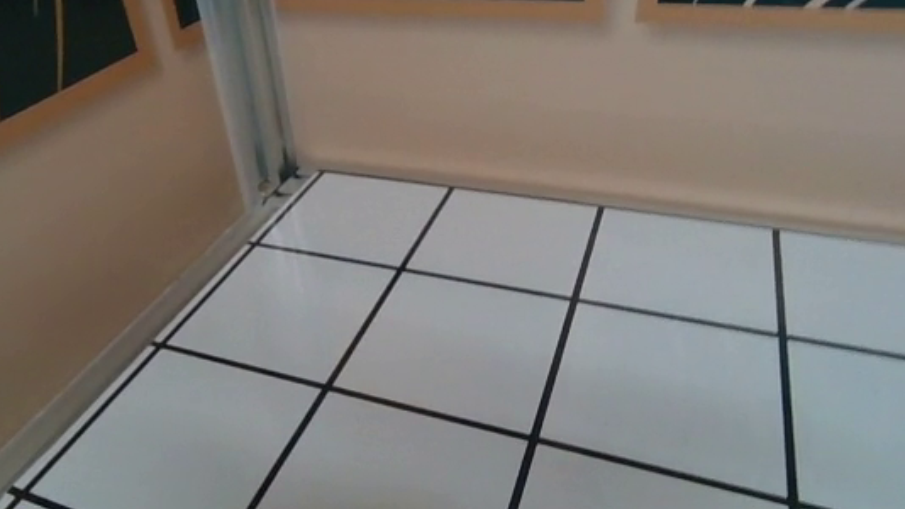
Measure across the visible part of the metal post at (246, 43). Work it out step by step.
Real size ~ 4.9 cm
Opposite edges: (210, 52), (274, 37)
Size in the image = sqrt((274 - 210)**2 + (52 - 37)**2) = 66 px
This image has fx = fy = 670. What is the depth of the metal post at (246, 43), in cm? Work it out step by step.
Distance = focal length * real size / size in the image = 670 * 4.9 / 66 = 49.7 cm
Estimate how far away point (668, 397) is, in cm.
30.0
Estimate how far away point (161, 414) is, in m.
0.319
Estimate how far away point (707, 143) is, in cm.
42.3
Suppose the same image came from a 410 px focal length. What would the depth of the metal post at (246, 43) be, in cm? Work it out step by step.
Distance = focal length * real size / size in the image = 410 * 4.9 / 66 = 30.4 cm
